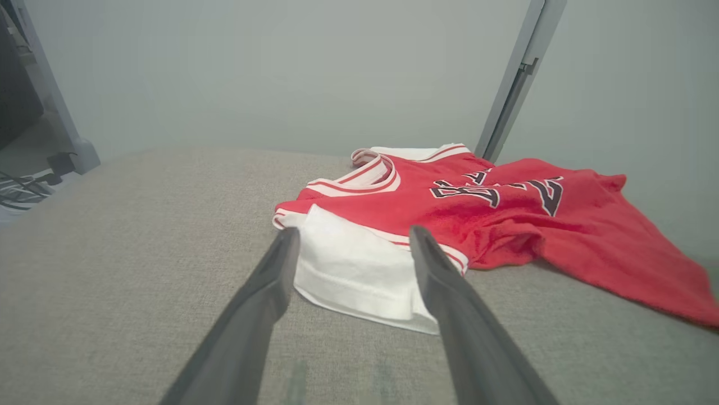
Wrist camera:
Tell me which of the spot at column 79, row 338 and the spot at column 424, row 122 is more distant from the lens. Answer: The spot at column 424, row 122
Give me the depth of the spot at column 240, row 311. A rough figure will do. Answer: Around 68 mm
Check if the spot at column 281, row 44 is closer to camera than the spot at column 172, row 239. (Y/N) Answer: N
